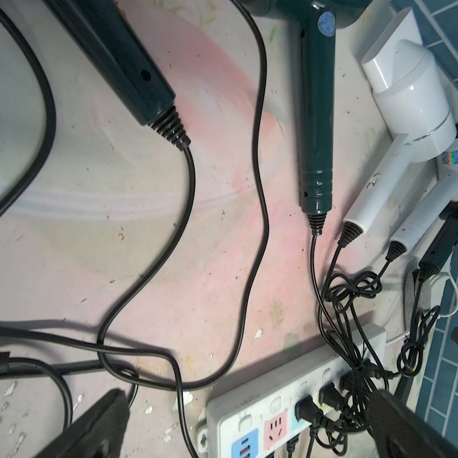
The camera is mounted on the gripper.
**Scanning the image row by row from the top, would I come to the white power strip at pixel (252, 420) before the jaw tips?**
No.

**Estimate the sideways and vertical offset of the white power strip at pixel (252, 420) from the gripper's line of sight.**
Right by 0.2 centimeters and down by 18.0 centimeters.

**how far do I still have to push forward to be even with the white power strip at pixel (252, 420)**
9.6 centimeters.

